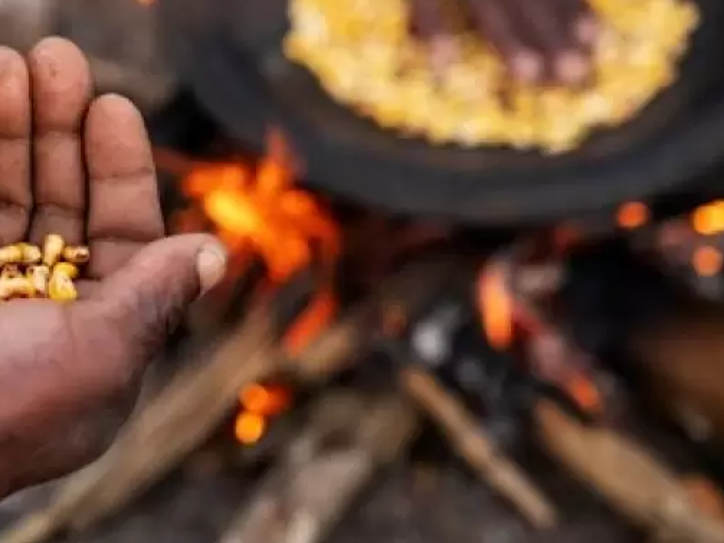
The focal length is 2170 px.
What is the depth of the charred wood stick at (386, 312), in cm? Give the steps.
Endpoints: (291, 378), (461, 260)
Actual size ≈ 8.0 cm
Size in pixels = √((461 - 291)² + (378 - 260)²) = 207 px
Depth = focal length · actual size / size in pixels = 2170 · 8.0 / 207 = 83.9 cm
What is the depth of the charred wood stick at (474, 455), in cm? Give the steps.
Endpoints: (405, 368), (549, 528)
Actual size ≈ 8.2 cm
Size in pixels = √((549 - 405)² + (528 - 368)²) = 215 px
Depth = focal length · actual size / size in pixels = 2170 · 8.2 / 215 = 82.8 cm
